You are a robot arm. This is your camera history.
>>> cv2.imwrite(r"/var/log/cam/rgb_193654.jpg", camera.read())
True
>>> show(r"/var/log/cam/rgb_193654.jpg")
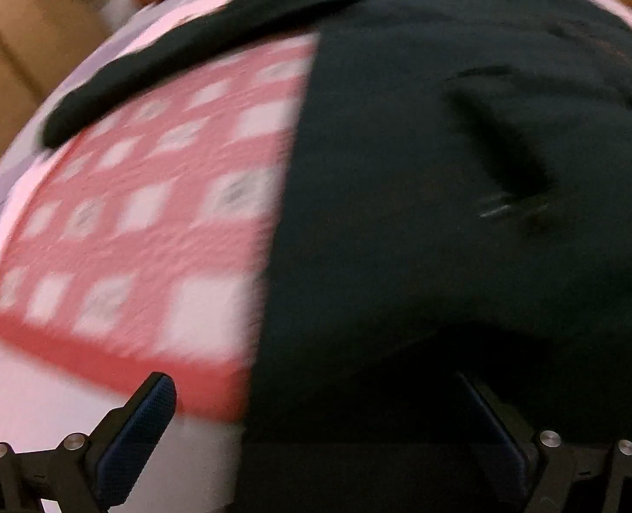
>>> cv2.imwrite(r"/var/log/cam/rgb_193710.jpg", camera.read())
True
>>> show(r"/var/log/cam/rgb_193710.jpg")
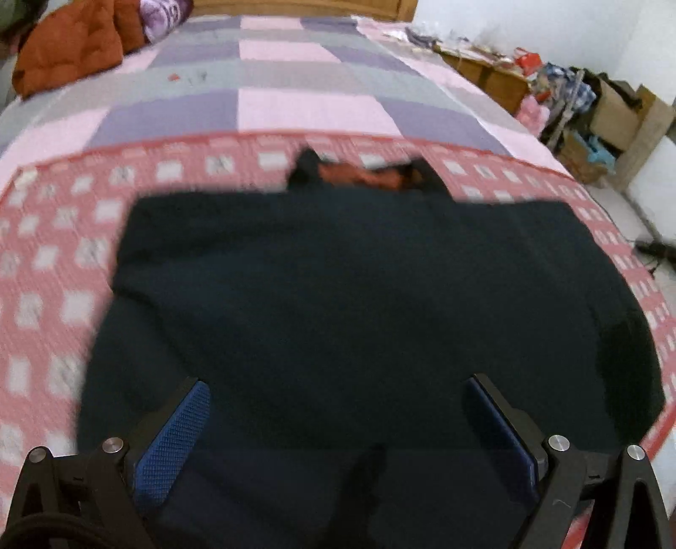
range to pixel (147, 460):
5.0 cm
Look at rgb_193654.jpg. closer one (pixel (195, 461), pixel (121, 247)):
pixel (195, 461)
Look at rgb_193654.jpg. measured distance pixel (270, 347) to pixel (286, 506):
6.7 cm
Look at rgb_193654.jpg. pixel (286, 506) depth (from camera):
7.2 cm
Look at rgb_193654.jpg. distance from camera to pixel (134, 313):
12.7 cm
